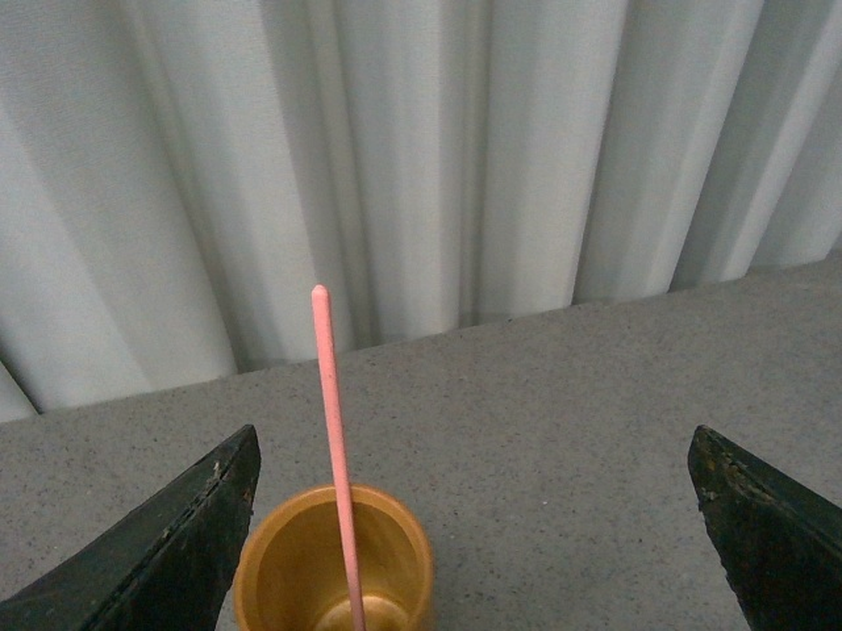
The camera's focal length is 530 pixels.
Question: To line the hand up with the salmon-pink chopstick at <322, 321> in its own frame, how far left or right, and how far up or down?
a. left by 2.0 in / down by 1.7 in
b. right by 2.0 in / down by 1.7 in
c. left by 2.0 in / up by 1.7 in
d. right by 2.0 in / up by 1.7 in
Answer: a

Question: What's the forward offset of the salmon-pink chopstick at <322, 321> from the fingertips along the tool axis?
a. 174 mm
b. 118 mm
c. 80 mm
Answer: b

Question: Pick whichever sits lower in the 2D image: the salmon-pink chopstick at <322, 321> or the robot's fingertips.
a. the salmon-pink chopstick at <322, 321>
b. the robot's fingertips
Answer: b

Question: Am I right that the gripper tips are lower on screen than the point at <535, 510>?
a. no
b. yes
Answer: a

